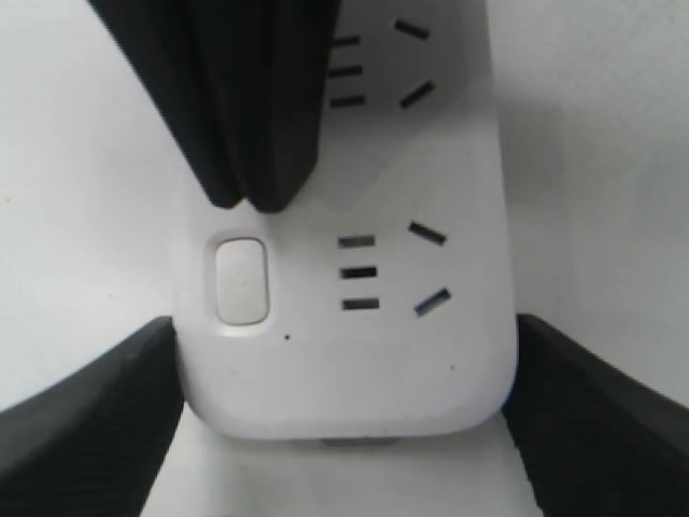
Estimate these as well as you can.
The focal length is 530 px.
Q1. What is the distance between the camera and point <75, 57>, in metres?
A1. 0.16

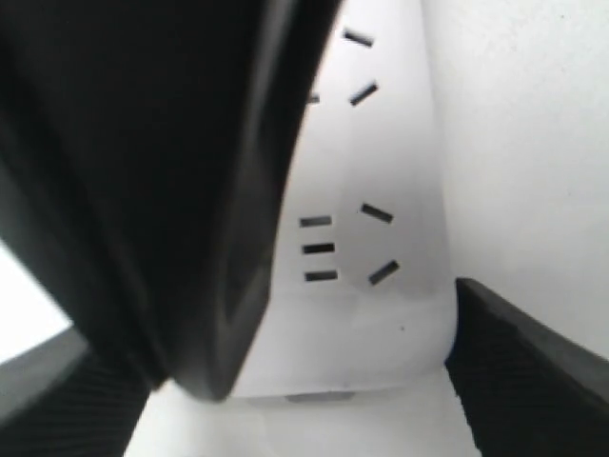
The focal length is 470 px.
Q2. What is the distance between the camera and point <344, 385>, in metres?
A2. 0.10

